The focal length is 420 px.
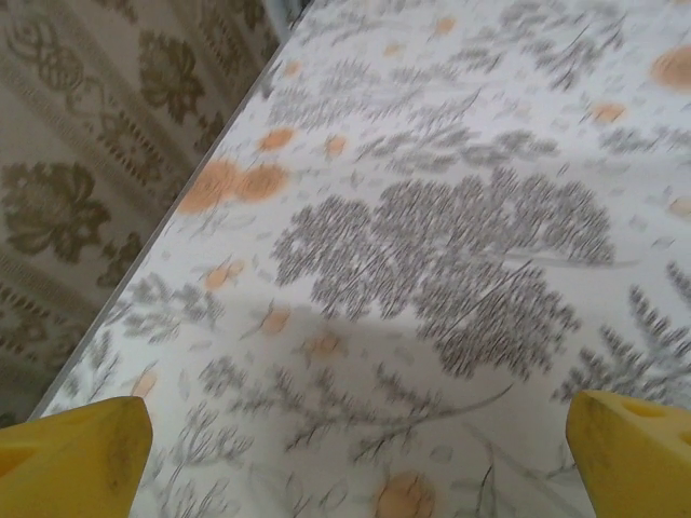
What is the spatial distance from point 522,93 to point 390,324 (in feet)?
0.52

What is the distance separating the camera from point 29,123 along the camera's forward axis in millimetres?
249

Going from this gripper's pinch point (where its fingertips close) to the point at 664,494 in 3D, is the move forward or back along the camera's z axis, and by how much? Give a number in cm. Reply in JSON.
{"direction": "back", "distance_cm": 2.7}

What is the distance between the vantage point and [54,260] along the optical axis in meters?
0.27

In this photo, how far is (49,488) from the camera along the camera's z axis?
0.214 feet

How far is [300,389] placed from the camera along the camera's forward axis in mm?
175

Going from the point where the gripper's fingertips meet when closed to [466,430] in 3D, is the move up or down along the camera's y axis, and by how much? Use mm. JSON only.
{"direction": "down", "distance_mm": 26}

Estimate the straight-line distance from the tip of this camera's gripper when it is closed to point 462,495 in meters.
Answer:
0.07

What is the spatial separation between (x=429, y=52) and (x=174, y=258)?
0.21 metres

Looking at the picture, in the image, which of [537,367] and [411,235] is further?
[411,235]

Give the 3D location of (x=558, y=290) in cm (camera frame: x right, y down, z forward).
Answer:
(8.4, 1.2, 16.7)

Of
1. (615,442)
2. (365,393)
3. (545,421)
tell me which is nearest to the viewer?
(615,442)

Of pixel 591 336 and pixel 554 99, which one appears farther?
pixel 554 99

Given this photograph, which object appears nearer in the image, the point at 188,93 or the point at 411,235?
the point at 411,235

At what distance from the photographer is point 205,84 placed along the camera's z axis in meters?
0.37

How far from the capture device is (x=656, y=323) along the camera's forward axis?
0.15 m

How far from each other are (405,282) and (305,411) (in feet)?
0.23

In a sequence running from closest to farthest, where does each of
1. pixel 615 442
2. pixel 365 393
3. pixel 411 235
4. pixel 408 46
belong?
pixel 615 442 → pixel 365 393 → pixel 411 235 → pixel 408 46

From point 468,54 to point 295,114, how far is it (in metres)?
0.12

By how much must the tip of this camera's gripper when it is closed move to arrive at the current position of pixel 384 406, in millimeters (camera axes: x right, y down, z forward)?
(12, 22, 67)

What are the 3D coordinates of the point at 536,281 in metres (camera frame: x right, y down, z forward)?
(0.077, 0.009, 0.172)

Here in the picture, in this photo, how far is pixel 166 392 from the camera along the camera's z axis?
191 millimetres

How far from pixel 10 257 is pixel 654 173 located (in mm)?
344

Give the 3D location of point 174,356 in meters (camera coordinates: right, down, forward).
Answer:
(-0.084, 0.047, 0.202)

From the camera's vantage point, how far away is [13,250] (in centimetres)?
24.8

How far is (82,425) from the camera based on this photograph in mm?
76

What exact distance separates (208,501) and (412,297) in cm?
11.4
